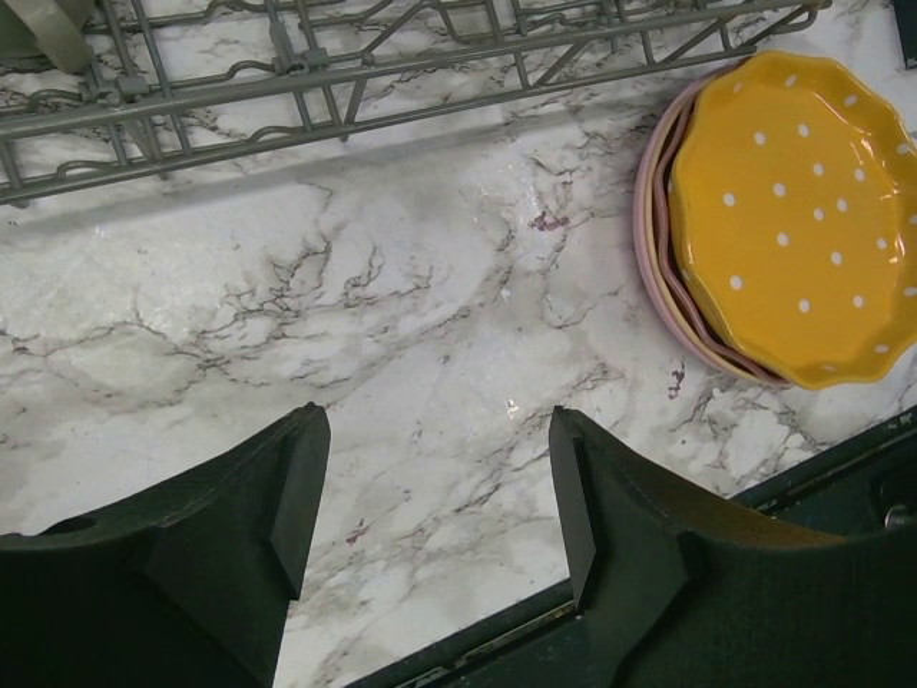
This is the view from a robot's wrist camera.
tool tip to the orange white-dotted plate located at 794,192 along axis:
203 millimetres
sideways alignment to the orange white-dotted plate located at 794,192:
right by 204 millimetres
